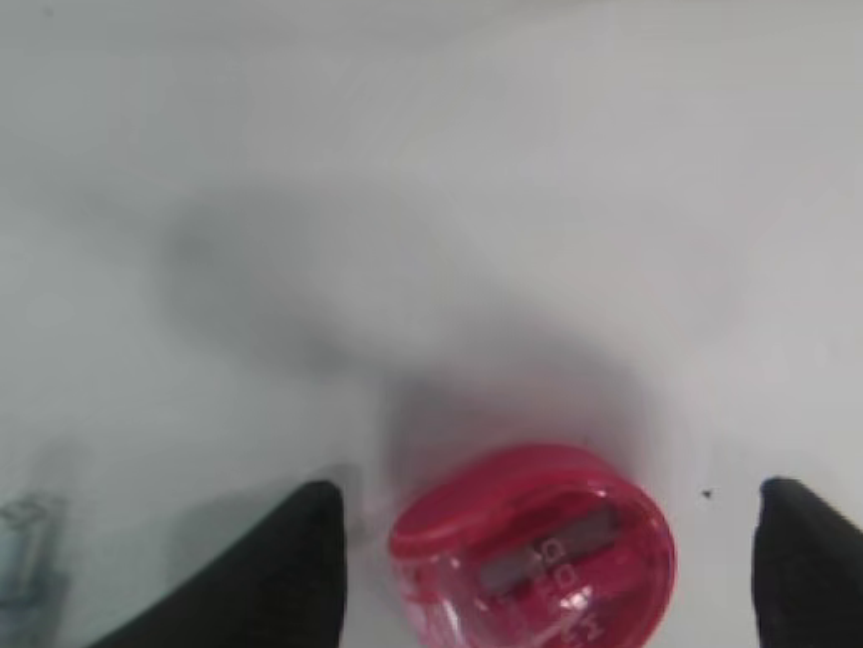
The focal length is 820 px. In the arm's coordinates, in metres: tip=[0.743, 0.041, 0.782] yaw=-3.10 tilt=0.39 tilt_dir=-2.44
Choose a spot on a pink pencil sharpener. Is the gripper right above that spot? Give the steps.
Pink pencil sharpener: pixel (534, 582)
Spot straight below the gripper: (550, 540)
Offset right in the image ≈ -0.002 m
Offset up in the image ≈ -0.006 m
Image right, in the arm's axes = (cos(yaw), sin(yaw)) = (cos(-3.10), sin(-3.10)) = (-0.999, -0.042)
Image up, in the arm's axes = (-sin(yaw), cos(yaw)) = (0.042, -0.999)
Move = offset right * image right + offset up * image up = -0.002 * (-0.999, -0.042) + (-0.006) * (0.042, -0.999) = (0.002, 0.006) m
New position = tip + move = (0.743, 0.041) + (0.002, 0.006) = (0.745, 0.047) m
Distance to move = sqrt(0.002^2 + 0.006^2) = 0.006 m
Lined up (within 0.02 m)? 0.006 < 0.02, so yes
